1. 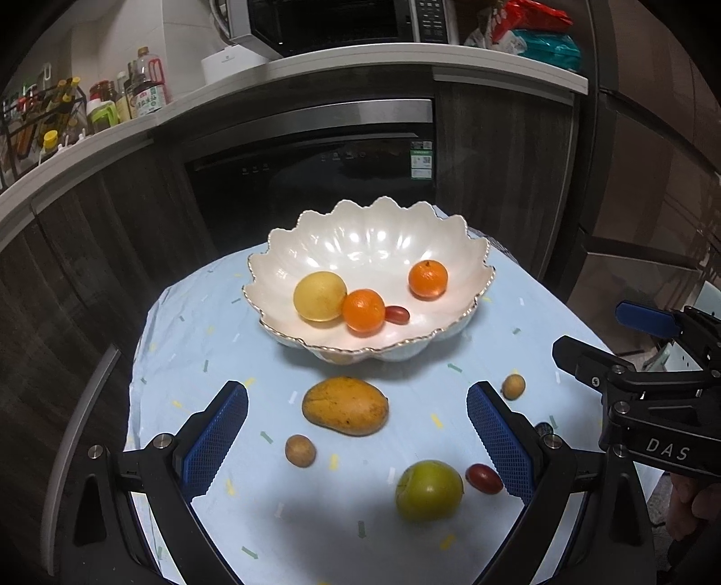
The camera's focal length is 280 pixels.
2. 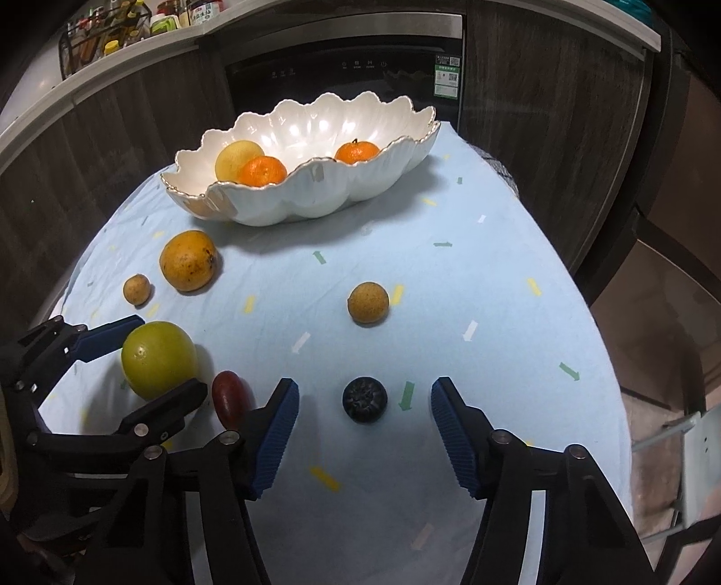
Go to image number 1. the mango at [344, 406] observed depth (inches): 8
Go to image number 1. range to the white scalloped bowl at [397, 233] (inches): 16
